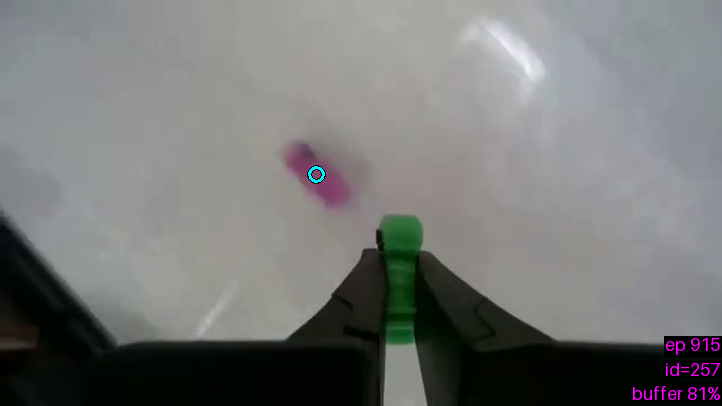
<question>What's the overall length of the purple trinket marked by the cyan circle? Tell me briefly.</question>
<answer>It's 0.04 m long.</answer>
